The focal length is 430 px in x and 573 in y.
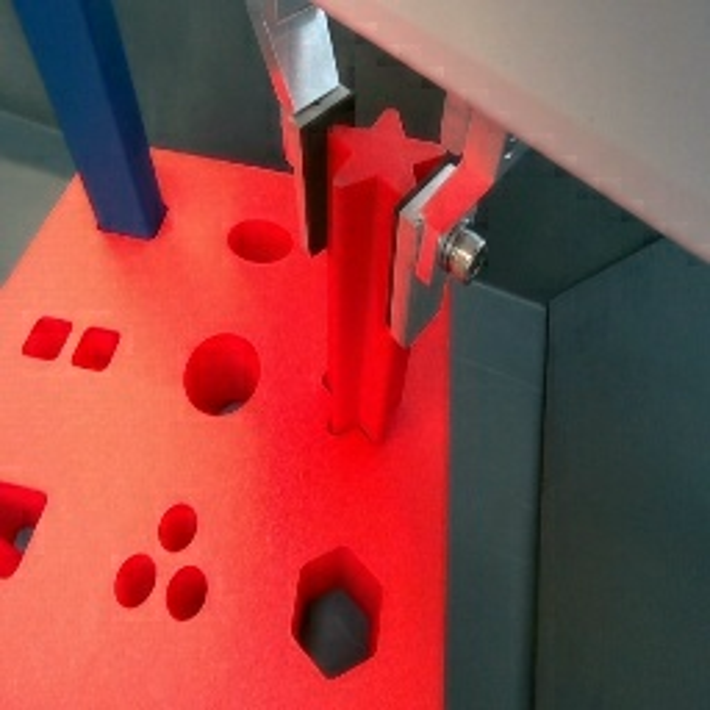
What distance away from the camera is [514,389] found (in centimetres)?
27.5

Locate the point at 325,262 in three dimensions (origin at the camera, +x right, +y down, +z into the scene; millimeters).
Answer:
(-12, -39, 243)

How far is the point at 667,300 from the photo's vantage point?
0.772 feet

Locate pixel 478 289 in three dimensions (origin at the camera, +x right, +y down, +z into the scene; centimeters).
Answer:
(9.4, -3.5, 31.1)

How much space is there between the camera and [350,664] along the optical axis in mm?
197

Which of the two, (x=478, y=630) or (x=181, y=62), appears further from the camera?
(x=181, y=62)

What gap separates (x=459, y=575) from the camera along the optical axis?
222mm

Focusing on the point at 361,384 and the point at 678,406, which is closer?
the point at 361,384

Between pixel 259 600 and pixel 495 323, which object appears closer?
pixel 259 600

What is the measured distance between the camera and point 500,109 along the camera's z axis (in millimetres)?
70

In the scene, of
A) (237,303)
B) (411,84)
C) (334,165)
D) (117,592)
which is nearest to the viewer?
(334,165)

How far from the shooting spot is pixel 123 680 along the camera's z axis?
0.490ft

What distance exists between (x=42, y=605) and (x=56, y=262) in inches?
5.35

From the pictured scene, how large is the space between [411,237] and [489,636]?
0.170 m

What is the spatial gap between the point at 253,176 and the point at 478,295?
16.5cm

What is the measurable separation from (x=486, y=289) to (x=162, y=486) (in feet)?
0.768

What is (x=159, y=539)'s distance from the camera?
172 millimetres

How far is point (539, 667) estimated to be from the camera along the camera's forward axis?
200mm

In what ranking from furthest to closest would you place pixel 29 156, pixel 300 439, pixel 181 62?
1. pixel 29 156
2. pixel 181 62
3. pixel 300 439

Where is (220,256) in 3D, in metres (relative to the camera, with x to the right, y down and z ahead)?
(-0.070, -0.041, 0.240)

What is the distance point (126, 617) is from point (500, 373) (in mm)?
227

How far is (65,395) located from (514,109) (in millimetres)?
206

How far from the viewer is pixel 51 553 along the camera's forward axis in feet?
0.545
